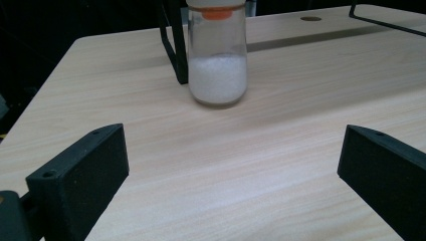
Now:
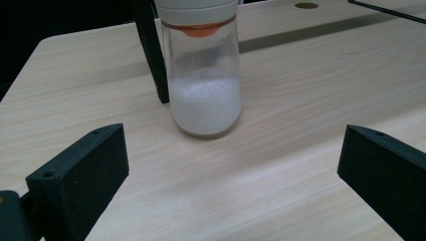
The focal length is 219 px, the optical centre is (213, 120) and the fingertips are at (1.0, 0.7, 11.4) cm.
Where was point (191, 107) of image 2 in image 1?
[206, 77]
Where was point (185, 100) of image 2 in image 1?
[202, 71]
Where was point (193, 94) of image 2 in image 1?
[208, 66]
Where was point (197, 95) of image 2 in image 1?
[211, 67]
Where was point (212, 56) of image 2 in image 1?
[224, 36]
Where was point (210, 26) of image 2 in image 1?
[225, 9]
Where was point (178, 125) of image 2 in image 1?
[194, 96]
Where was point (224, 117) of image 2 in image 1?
[232, 88]
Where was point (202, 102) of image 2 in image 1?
[215, 73]
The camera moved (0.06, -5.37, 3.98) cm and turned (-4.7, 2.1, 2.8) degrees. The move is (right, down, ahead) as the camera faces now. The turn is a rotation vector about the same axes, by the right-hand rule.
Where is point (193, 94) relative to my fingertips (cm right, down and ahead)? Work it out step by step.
Same point in image 1: (208, 66)
Lens distortion: small
Without the rotation = (208, 66) rotated by (4.7, -2.1, -2.8) degrees = (197, 47)
Shift in y = 47 - 94 = -47 px
Pixels from centre = 47 - 120 = -73 px
Depth = (focal length · move down - pixels from centre · move ahead) / shift = (219 · (-5.37) - (-73) · 3.98) / (-47) = (-1176.03 - (-290.54)) / (-47) = -885.49 / (-47) = 18.8 cm
Right of the camera = (x - centre x) · depth / focal length = (193 - 213) · 18.8 / 219 = -1.7 cm
Down from the camera = (y - centre y) · depth / focal length = (94 - 120) · 18.8 / 219 = -2.2 cm
Offset = (right, down, depth) - fingertips = (-1.7, -2.2, 18.8) - (1.0, 0.7, 11.4) = (-2.7, -2.9, 7.4) cm
Would the fingertips close on that exact spot? no
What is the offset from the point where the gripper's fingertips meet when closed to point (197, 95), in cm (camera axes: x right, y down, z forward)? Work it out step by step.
Same point in image 1: (211, 67)
Lens distortion: small
Without the rotation = (211, 67) rotated by (4.7, -2.1, -2.8) degrees = (200, 48)
Shift in y = 48 - 95 = -47 px
Pixels from centre = 48 - 120 = -72 px
Depth = (focal length · move down - pixels from centre · move ahead) / shift = (219 · (-5.37) - (-72) · 3.98) / (-47) = (-1176.03 - (-286.56)) / (-47) = -889.47 / (-47) = 18.9 cm
Right of the camera = (x - centre x) · depth / focal length = (197 - 213) · 18.9 / 219 = -1.4 cm
Down from the camera = (y - centre y) · depth / focal length = (95 - 120) · 18.9 / 219 = -2.2 cm
Offset = (right, down, depth) - fingertips = (-1.4, -2.2, 18.9) - (1.0, 0.7, 11.4) = (-2.4, -2.9, 7.5) cm
Would the fingertips close on that exact spot? no
